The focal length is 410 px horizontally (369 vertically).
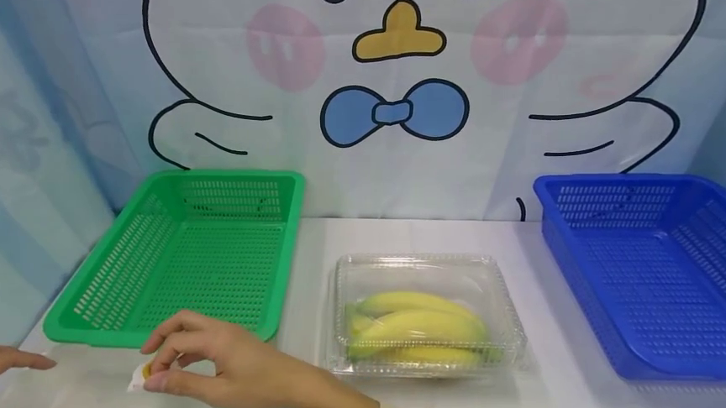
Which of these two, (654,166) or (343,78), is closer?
(343,78)

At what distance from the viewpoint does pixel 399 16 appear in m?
0.536

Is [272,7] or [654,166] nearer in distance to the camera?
[272,7]

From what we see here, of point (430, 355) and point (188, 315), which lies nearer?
point (188, 315)

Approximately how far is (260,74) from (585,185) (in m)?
0.519

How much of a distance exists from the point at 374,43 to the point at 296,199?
260mm

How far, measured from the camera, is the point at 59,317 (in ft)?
1.396

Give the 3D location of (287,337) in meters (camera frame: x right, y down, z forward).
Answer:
(-0.102, 0.198, 0.533)

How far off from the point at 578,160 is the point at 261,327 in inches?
21.61

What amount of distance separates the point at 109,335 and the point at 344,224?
1.315 feet

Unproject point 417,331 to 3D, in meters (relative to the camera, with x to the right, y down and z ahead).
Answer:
(0.063, 0.166, 0.480)

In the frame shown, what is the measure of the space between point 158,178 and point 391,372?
480 mm

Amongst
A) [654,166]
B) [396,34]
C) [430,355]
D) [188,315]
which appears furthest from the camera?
[654,166]

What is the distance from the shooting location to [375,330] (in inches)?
18.41

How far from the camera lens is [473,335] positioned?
1.629ft

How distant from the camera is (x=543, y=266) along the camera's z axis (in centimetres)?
64.9

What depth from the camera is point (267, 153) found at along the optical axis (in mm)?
651

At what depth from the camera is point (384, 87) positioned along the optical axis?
58.9 centimetres

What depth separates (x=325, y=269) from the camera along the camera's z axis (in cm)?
64.2

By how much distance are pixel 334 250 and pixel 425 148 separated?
23.4 cm

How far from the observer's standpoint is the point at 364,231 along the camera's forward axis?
721 millimetres

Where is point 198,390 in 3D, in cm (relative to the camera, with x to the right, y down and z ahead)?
(-13.9, 17.4, 32.6)

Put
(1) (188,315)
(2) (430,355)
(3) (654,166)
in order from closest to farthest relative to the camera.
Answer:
(1) (188,315) → (2) (430,355) → (3) (654,166)
